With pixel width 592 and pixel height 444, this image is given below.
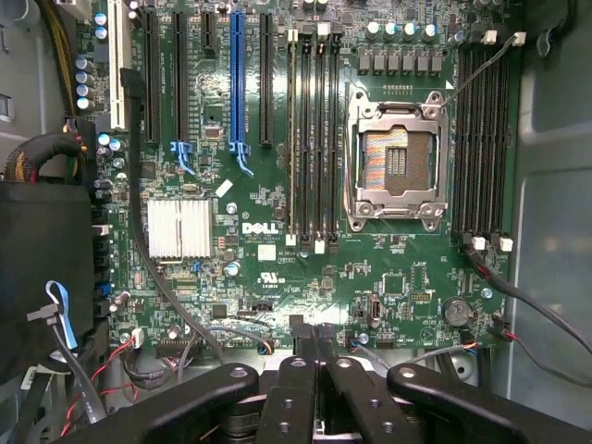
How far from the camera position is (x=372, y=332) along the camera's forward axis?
28.2cm

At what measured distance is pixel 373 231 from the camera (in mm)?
275

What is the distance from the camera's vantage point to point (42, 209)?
0.197 metres

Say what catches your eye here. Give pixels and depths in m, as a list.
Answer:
- processor socket (397, 166): 0.270 m
- motherboard (269, 232): 0.273 m

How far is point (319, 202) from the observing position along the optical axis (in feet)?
0.877

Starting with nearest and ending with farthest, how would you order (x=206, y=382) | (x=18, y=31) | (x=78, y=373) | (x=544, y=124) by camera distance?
1. (x=206, y=382)
2. (x=78, y=373)
3. (x=18, y=31)
4. (x=544, y=124)

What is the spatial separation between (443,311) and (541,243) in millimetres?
83

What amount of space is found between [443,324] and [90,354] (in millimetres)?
260

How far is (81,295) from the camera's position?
0.770ft

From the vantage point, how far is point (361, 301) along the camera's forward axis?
0.280 m

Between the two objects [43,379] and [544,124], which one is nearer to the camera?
[43,379]

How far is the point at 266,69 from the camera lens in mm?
257

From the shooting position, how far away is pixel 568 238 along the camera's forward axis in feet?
0.752

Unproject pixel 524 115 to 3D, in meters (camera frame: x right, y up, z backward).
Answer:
(0.170, 0.083, -0.268)

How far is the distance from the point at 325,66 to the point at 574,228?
19.6cm

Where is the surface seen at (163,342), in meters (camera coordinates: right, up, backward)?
(-0.101, -0.089, -0.278)

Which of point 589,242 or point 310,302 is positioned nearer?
point 589,242

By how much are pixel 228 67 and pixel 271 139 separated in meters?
0.061
